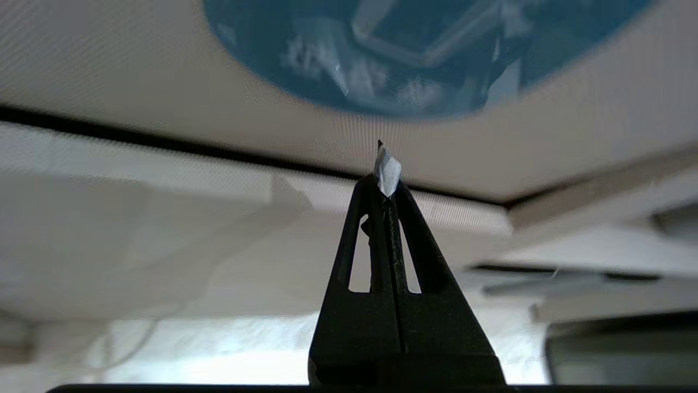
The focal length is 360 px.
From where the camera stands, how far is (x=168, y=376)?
54.1cm

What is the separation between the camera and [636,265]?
1.647ft

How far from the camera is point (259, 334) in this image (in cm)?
62.6

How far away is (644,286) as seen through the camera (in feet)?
2.501

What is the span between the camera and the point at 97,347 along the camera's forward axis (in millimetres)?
518

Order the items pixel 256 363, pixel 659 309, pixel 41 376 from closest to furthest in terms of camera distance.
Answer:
1. pixel 41 376
2. pixel 256 363
3. pixel 659 309

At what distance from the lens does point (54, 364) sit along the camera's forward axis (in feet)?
1.593

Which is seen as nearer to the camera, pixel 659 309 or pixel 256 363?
pixel 256 363

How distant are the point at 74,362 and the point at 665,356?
3.489 ft

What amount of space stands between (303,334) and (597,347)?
2.321 ft

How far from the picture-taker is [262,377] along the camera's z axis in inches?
23.85

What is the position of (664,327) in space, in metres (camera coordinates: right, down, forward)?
(0.679, 0.271, 0.759)

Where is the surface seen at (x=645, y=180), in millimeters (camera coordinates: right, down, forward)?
(176, -12, 208)

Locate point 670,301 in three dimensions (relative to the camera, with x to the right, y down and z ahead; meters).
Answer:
(0.662, 0.206, 0.726)

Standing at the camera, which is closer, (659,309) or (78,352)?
(78,352)

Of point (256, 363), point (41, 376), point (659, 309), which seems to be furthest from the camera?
point (659, 309)

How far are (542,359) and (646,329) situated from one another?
0.815 ft

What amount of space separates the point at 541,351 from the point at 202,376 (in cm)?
84.3

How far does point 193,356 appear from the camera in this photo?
565 millimetres

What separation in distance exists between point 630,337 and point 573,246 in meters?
0.555

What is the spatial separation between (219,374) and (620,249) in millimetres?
633

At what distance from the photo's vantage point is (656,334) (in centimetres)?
75.9
